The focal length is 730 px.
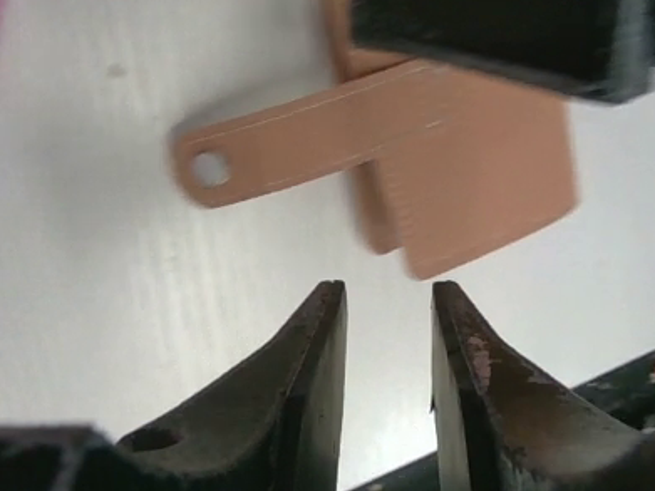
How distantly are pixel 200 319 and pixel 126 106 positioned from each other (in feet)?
0.210

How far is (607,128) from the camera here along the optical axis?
0.271 metres

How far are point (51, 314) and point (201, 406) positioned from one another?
0.120 metres

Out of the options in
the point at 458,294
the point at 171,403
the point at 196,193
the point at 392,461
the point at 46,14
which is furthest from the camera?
the point at 392,461

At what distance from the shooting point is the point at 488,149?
220mm

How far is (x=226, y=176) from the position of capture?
19.7 cm

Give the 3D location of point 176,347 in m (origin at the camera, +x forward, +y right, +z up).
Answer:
(0.213, -0.042, -0.029)

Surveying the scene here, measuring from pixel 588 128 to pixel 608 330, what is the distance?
0.092m

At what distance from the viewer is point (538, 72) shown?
13.2 centimetres

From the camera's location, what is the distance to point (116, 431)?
0.212 m

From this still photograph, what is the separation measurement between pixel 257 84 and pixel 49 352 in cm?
9.0

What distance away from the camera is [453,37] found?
0.506ft

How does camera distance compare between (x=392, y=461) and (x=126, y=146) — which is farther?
(x=392, y=461)

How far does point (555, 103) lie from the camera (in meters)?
0.225

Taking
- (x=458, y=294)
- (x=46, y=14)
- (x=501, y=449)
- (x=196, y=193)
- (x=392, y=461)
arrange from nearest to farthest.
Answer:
(x=501, y=449)
(x=458, y=294)
(x=46, y=14)
(x=196, y=193)
(x=392, y=461)

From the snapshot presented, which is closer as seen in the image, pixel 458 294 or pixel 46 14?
pixel 458 294

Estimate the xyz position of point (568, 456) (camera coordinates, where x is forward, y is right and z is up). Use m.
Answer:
(0.065, 0.022, -0.019)

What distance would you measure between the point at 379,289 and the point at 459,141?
2.25 inches

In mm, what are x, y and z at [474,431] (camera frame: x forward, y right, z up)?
(81, 17, -21)

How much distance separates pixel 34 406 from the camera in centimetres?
20.0

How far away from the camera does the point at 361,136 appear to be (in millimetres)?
201

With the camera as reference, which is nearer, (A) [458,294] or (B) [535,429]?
(B) [535,429]

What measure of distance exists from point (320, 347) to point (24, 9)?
0.383 ft
